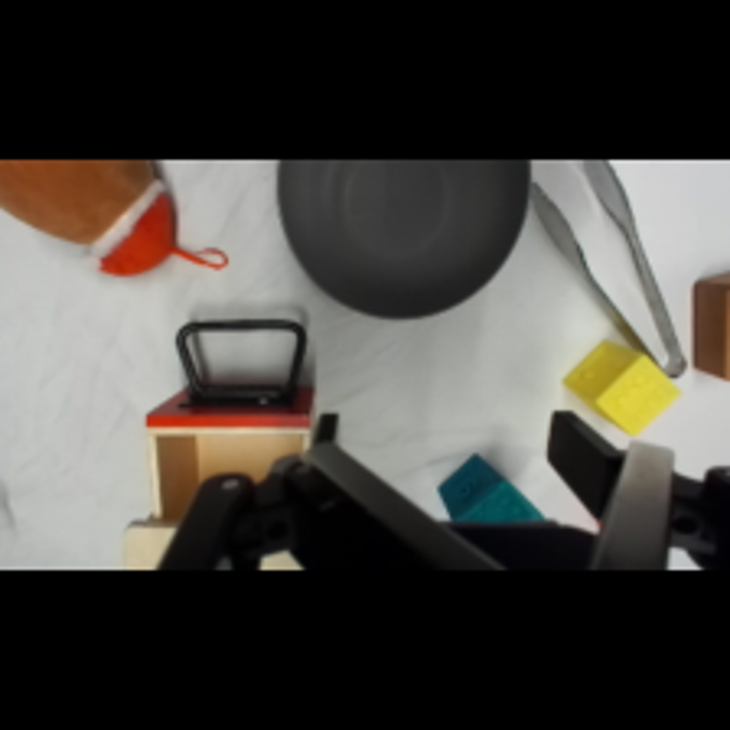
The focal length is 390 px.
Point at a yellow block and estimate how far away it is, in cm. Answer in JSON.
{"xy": [620, 382], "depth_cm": 34.6}
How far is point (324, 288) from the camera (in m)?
0.29
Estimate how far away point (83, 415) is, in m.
0.37
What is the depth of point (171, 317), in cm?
34.7
